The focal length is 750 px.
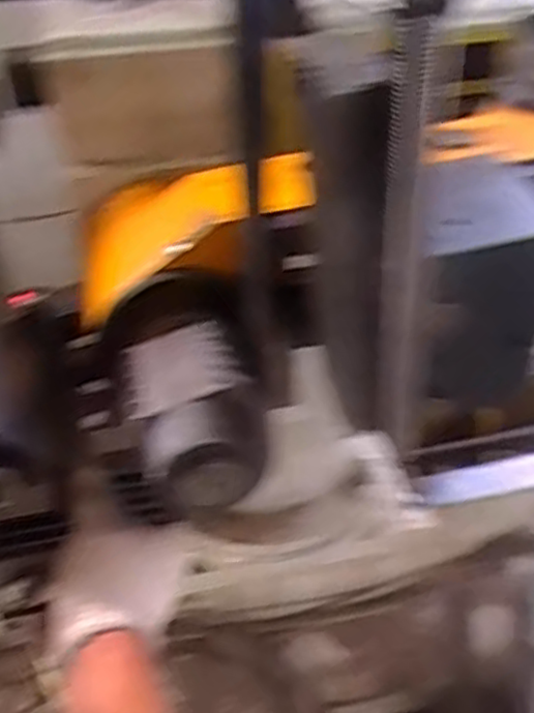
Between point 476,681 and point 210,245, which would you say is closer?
point 210,245

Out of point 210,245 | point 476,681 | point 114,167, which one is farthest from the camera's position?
point 476,681

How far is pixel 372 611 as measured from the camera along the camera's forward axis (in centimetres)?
122.8

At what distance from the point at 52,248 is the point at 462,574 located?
2.683 feet

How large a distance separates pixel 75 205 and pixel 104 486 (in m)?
0.227

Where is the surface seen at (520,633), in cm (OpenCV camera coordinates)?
(46.1, 50.4, 136.2)

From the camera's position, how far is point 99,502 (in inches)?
21.01

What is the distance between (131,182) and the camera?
57.8cm

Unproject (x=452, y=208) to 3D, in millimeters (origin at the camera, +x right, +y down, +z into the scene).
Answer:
(108, -86, 430)

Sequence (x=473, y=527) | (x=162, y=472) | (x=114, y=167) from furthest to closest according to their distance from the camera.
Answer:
(x=473, y=527)
(x=114, y=167)
(x=162, y=472)

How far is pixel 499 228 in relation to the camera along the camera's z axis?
16.22 inches

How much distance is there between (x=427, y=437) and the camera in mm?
1180

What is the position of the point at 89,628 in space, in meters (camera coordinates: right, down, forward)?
(-0.108, 0.166, 0.463)

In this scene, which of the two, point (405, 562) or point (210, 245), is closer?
point (210, 245)

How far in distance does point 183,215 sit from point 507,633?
108.6 centimetres

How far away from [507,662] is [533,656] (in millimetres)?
51

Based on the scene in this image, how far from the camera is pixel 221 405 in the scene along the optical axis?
45.4 centimetres

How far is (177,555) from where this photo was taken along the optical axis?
0.536 m

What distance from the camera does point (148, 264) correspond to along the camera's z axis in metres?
0.497

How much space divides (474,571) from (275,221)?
0.927 metres

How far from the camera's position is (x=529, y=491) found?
1129 mm

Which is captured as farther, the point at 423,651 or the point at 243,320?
the point at 423,651

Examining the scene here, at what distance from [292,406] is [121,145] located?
1.223ft
